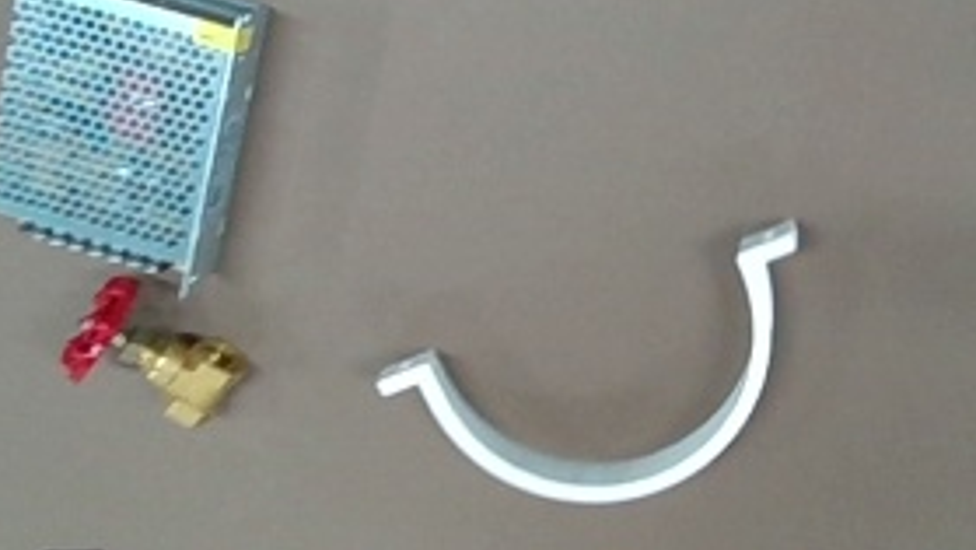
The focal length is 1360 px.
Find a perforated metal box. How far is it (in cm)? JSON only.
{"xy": [131, 78], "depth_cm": 58.2}
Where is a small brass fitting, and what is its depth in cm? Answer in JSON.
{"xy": [190, 366], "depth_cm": 61.9}
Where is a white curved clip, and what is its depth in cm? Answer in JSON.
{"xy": [550, 474], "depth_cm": 61.5}
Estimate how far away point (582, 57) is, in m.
0.594
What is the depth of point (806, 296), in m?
0.602
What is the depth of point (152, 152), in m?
0.587
